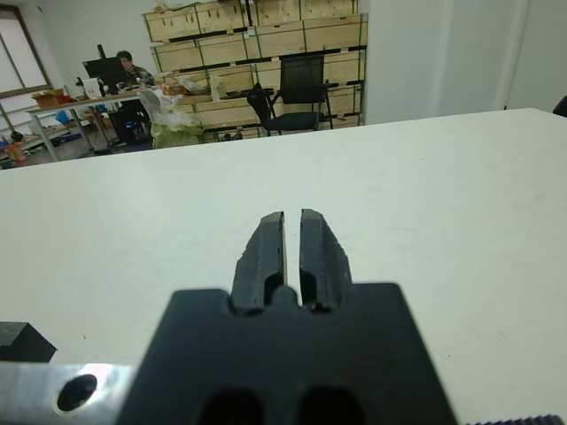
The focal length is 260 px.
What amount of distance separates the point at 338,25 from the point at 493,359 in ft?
8.938

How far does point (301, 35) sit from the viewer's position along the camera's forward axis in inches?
88.56

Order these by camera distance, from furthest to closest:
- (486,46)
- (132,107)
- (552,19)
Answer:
(132,107), (486,46), (552,19)

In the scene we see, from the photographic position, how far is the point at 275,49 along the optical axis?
2318 millimetres

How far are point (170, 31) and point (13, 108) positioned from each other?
312.9 centimetres

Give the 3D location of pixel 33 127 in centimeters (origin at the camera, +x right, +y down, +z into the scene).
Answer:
(-370.7, -143.3, 363.8)

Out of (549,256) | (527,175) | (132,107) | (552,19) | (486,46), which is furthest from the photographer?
(132,107)

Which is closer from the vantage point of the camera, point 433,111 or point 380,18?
point 380,18

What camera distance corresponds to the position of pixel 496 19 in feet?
6.234

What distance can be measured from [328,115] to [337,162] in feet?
7.291

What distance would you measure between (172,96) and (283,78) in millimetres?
1063

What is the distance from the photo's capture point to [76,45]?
3.500 meters

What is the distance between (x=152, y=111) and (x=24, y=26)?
11.715 feet

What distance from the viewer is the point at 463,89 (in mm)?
2196

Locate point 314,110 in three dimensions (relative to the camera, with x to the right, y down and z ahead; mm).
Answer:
(196, -1043, 2338)

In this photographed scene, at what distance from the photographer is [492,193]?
0.899ft

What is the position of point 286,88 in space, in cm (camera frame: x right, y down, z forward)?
(-5.4, -118.1, 222.7)

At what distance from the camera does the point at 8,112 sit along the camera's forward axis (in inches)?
139.54

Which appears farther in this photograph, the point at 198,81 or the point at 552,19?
the point at 198,81

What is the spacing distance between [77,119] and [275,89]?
9.907 feet

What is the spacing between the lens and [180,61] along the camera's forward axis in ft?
8.256

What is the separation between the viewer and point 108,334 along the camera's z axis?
17.6 cm

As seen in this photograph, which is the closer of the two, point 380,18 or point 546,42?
point 546,42
